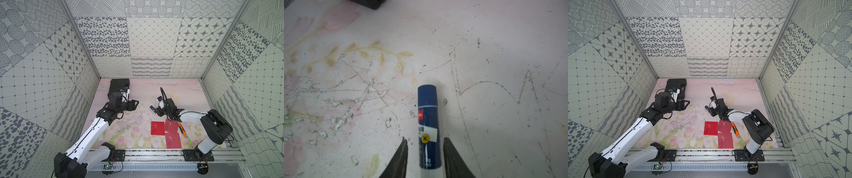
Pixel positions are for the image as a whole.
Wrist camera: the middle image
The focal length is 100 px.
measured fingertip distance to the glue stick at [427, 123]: 2.2 cm
